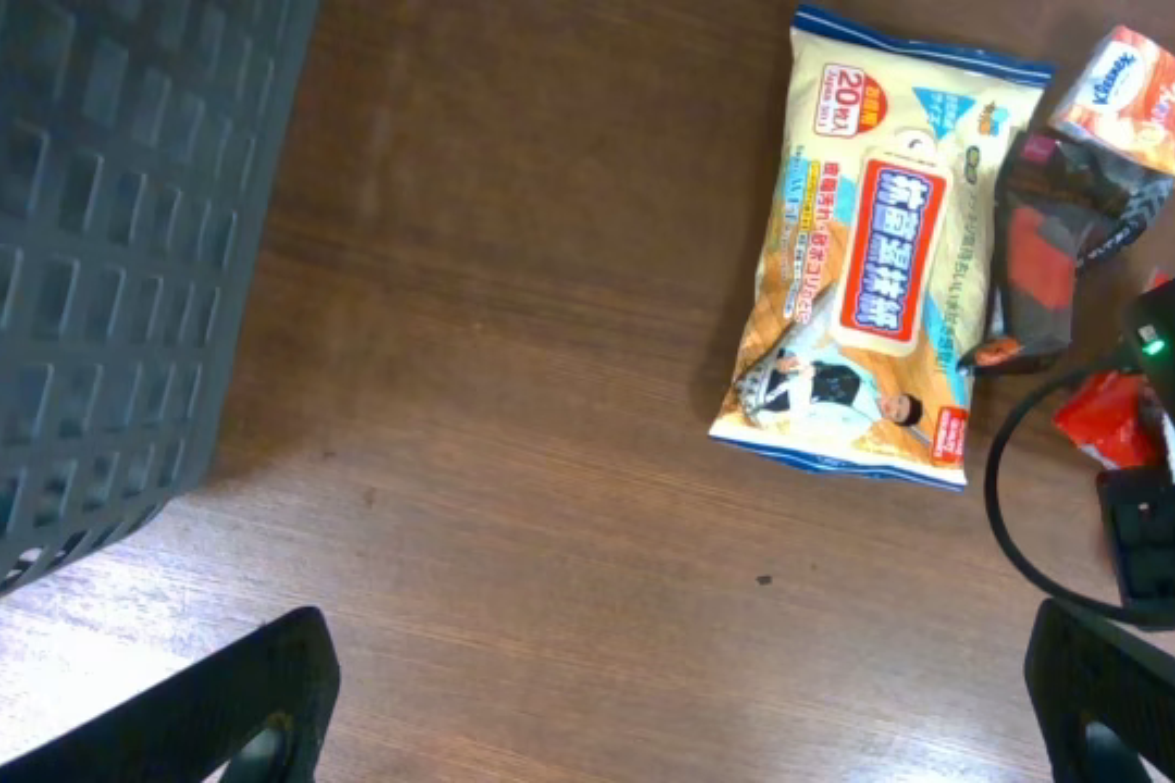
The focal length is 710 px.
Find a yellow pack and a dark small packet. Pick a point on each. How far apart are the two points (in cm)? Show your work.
Yellow pack: pixel (847, 401), depth ≈ 34.9 cm
Dark small packet: pixel (1080, 199), depth ≈ 35.9 cm
Gap across the image ≈ 16.0 cm
Depth gap = 35.9 - 34.9 = 1.0 cm
Straight-line distance = sqrt(gap across the image^2 + depth gap^2) = sqrt(16.0^2 + 1.0^2) = 16.0 cm
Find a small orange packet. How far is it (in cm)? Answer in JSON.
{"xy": [1143, 107], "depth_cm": 35.8}
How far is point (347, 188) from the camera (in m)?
0.375
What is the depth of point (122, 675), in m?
0.374
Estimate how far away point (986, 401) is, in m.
0.386
